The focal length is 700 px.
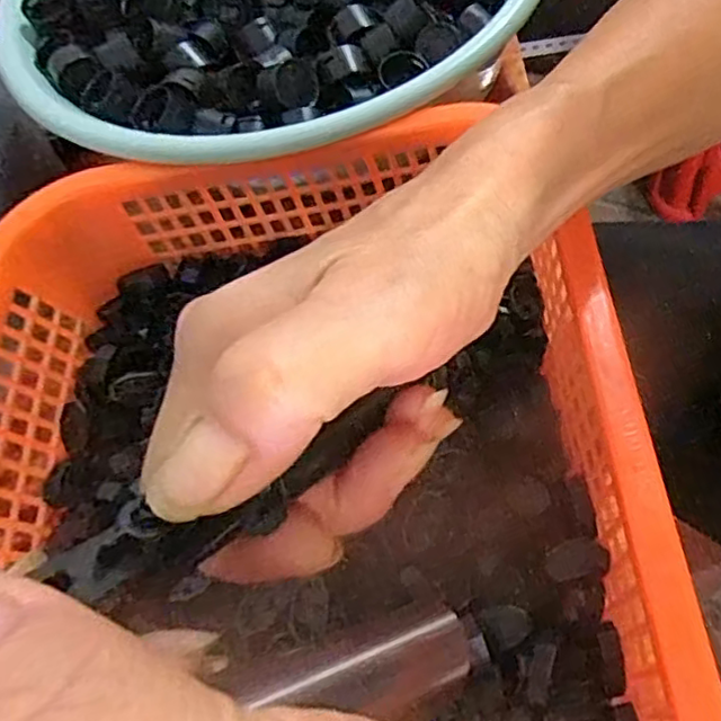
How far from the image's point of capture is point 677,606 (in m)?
0.201

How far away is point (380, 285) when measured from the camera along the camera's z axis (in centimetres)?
15.4

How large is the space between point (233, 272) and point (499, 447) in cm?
15.9

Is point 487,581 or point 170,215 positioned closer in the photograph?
point 487,581

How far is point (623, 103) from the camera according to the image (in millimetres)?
208

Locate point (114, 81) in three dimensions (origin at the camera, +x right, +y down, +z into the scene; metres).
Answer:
(-0.116, -0.138, 0.359)

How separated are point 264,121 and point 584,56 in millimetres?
174

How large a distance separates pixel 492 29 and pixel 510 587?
24.2 cm

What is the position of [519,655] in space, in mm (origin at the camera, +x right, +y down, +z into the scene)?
(57, 97, 251)

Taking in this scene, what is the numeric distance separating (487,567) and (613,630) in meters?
0.048

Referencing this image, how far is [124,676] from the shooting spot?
0.114 metres

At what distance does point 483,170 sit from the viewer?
0.190 meters

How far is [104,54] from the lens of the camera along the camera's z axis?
0.367 meters

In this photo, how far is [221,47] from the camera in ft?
1.204

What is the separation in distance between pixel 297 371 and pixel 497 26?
0.801 feet

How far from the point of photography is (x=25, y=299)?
337 mm

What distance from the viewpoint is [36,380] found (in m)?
0.334

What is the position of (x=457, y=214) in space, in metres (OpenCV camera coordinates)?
(0.026, -0.038, 0.178)

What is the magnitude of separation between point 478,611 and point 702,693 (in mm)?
84
